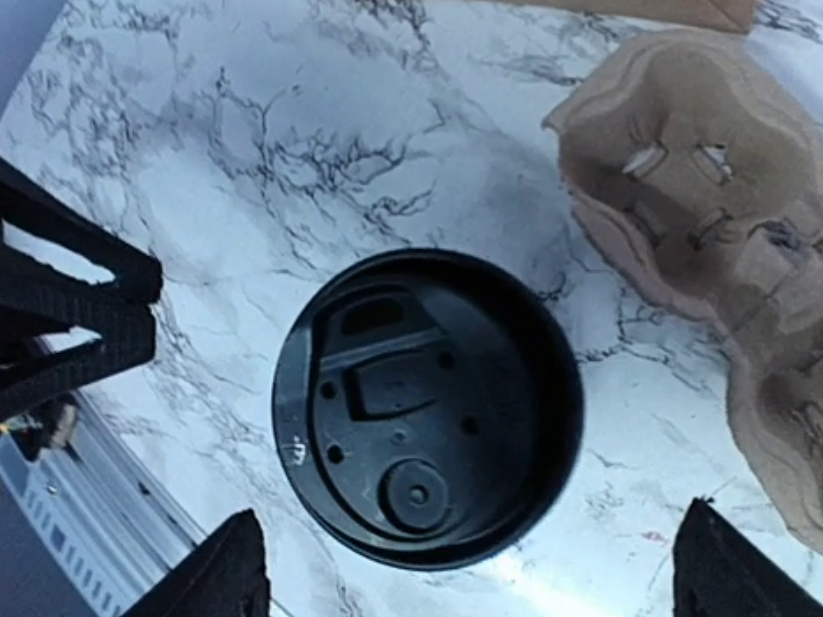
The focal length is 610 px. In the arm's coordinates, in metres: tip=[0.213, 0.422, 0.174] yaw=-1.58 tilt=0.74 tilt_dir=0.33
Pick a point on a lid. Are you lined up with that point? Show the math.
Lid: pixel (427, 409)
Where the gripper would land if it went straight down: (524, 497)
Gap right in the picture ≈ -0.024 m
Gap up in the picture ≈ 0.021 m
Picture right, in the arm's axes = (cos(yaw), sin(yaw)) = (cos(-1.58), sin(-1.58)) = (-0.009, -1.000)
Picture up, in the arm's axes = (-sin(yaw), cos(yaw)) = (1.000, -0.009)
Move = gap right × picture right + gap up × picture up = -0.024 × (-0.009, -1.000) + 0.021 × (1.000, -0.009) = (0.021, 0.024) m
Goal = tip + move = (0.213, 0.422) + (0.021, 0.024) = (0.234, 0.446) m
Distance to move = √(0.021² + 0.024²) = 0.032 m
Lined up (within 0.02 m)? 0.032 ≥ 0.02, so no
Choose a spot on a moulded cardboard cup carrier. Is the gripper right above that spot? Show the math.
Moulded cardboard cup carrier: pixel (779, 277)
Where the gripper would land if it went straight down: (524, 497)
Gap right in the picture ≈ 0.079 m
Gap up in the picture ≈ 0.059 m
Picture right, in the arm's axes = (cos(yaw), sin(yaw)) = (cos(-1.58), sin(-1.58)) = (-0.009, -1.000)
Picture up, in the arm's axes = (-sin(yaw), cos(yaw)) = (1.000, -0.009)
Move = gap right × picture right + gap up × picture up = 0.079 × (-0.009, -1.000) + 0.059 × (1.000, -0.009) = (0.058, -0.080) m
Goal = tip + move = (0.213, 0.422) + (0.058, -0.080) = (0.271, 0.342) m
Distance to move = √(0.058² + (-0.080)²) = 0.099 m
Lined up (within 0.02 m)? 0.099 ≥ 0.02, so no
